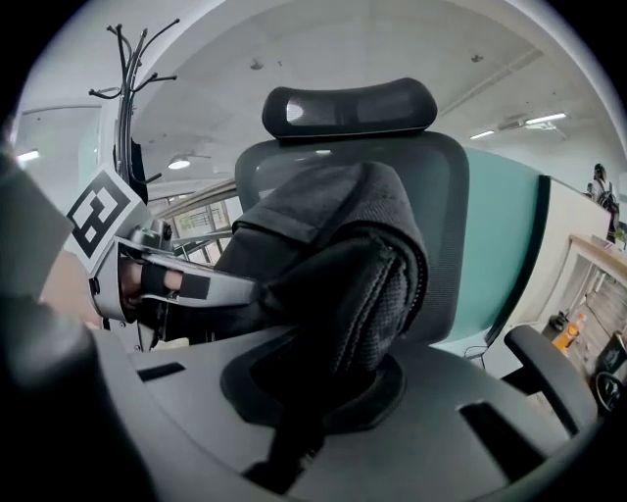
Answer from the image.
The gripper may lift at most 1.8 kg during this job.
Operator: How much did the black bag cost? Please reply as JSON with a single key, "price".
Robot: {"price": "can't tell from the photo"}
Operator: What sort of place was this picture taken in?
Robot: It looks like an indoor office or workspace.
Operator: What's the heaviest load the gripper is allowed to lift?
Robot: At most 1.8 kg
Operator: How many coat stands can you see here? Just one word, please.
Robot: One
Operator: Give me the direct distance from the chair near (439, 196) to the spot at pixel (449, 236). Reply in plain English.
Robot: 85 millimetres
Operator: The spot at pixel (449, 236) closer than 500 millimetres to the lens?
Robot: yes
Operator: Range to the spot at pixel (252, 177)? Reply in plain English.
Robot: It's roughly 284 millimetres from the lens.
